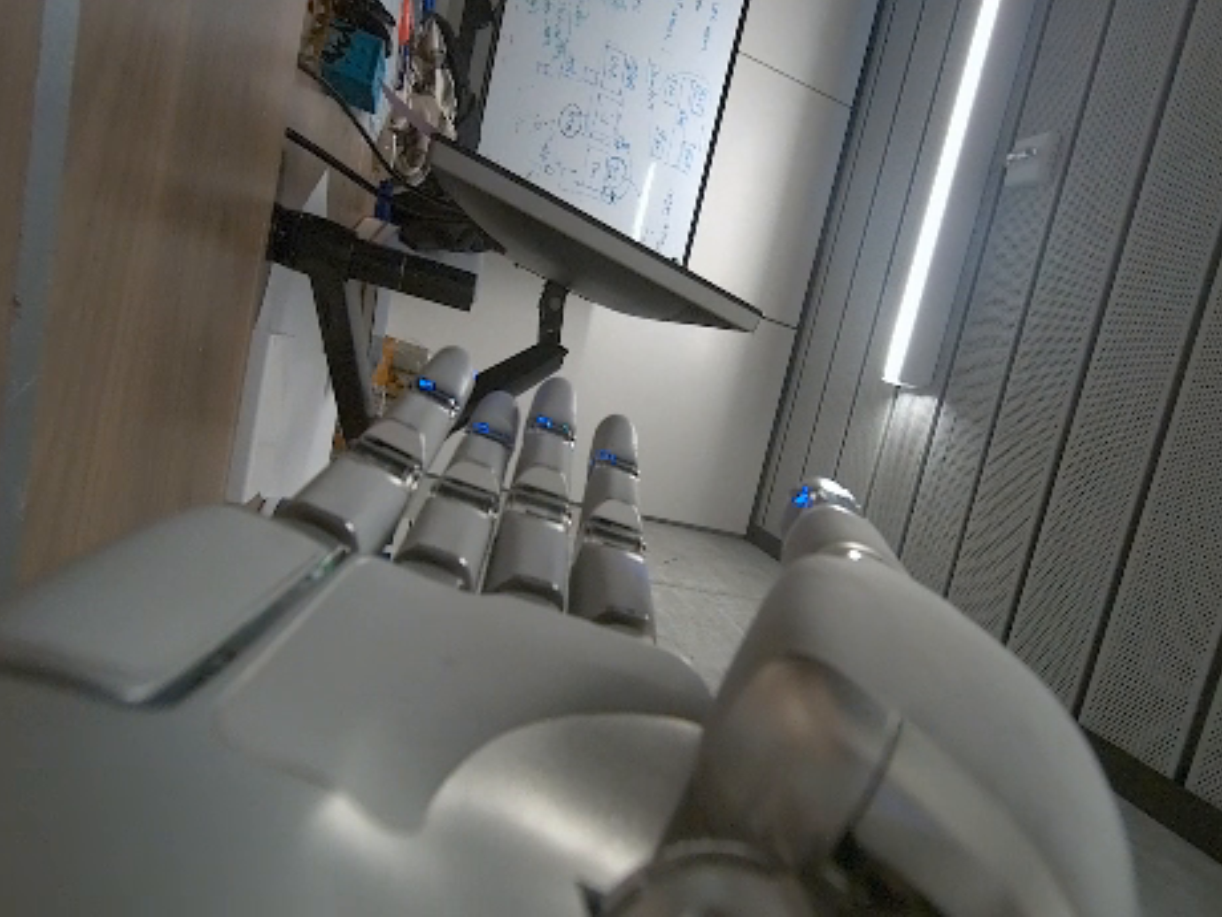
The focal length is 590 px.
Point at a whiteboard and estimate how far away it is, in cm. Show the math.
Location: (614, 49)
Endpoints: (496, 59), (719, 111)
Apparent span = sqrt((719 - 496)^2 + (111 - 59)^2) = 229 px
Physical span ≈ 75.7 cm
Distance = focal length * physical span / apparent span = 590 * 75.7 / 229 = 195.0 cm
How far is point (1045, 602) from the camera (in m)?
1.400
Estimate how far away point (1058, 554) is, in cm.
138.7
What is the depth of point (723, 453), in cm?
258.0
